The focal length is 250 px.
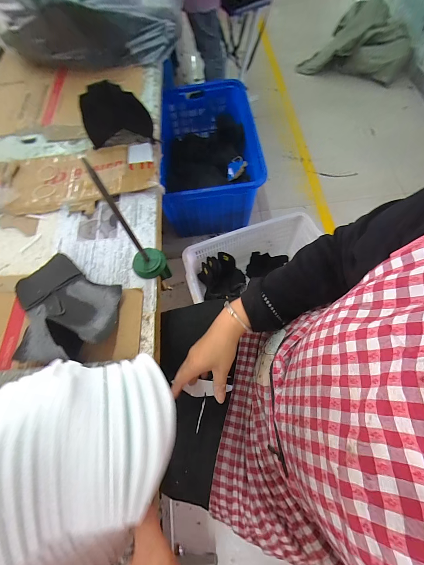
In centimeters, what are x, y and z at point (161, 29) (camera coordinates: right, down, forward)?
(-15.3, -76.2, 75.5)

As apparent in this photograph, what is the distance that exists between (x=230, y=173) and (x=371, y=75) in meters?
1.37

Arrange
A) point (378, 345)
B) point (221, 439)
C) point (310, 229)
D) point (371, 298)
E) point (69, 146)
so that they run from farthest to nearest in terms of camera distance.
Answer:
point (310, 229), point (69, 146), point (221, 439), point (371, 298), point (378, 345)

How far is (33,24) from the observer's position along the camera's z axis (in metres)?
0.66

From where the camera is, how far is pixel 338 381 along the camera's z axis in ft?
0.70

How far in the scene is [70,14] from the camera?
0.62 m

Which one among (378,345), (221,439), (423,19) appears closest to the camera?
(378,345)

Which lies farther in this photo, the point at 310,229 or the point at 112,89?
the point at 310,229

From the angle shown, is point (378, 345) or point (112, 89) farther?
point (112, 89)

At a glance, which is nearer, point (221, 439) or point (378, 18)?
point (221, 439)

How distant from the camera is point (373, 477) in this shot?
16.4 cm

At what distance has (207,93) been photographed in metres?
1.35

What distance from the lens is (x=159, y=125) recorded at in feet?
2.24

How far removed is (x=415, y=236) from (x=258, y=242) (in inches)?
40.42

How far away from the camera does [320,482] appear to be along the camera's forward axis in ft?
0.67

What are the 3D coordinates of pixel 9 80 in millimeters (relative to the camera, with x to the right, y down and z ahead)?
(-642, -641, 797)

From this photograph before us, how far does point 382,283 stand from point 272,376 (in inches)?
7.98

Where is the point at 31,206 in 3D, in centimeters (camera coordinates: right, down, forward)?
(-39.8, -16.9, 55.6)

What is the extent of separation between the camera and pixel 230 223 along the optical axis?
1.32m

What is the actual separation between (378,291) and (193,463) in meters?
0.42

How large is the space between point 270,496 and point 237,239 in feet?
3.01

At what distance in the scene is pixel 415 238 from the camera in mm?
217

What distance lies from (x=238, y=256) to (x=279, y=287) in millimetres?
897
